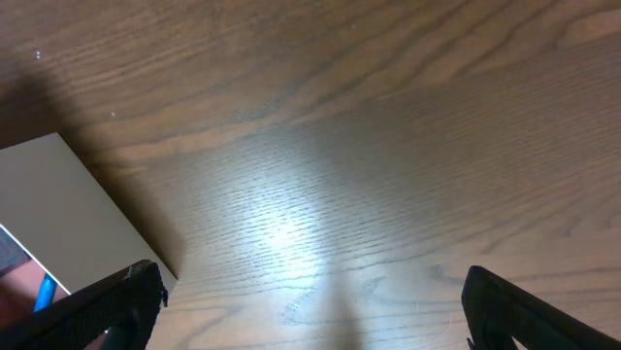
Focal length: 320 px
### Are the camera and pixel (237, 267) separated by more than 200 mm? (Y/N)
Y

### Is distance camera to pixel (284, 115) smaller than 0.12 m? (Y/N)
N

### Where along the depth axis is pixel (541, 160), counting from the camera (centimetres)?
28 cm

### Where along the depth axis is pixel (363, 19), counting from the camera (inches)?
10 in

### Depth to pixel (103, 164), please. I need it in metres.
0.30 m

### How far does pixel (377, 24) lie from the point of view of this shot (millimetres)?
242 mm

